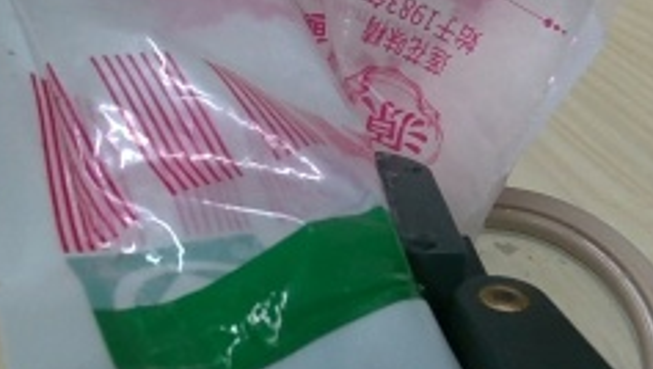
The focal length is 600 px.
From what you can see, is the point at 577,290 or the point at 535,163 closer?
the point at 577,290

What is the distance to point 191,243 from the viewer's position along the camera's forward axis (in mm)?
73

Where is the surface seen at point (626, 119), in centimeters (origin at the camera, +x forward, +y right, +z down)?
(26.7, 13.4, -2.9)

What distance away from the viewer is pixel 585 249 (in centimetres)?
13.9

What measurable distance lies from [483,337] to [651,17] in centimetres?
29.2

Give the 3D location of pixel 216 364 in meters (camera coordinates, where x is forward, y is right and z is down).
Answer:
(0.064, -0.012, 0.019)

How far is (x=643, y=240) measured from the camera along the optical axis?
233mm

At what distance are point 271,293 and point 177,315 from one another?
0.011m

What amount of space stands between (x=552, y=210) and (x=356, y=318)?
0.090 m

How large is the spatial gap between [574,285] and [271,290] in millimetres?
101

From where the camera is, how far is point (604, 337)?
13.9 cm

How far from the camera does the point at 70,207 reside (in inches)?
2.92

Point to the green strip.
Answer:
(263,312)

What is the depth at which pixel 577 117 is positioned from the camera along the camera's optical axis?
0.891 feet

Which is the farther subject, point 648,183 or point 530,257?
point 648,183

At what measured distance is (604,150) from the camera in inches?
10.21

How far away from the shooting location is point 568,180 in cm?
25.4
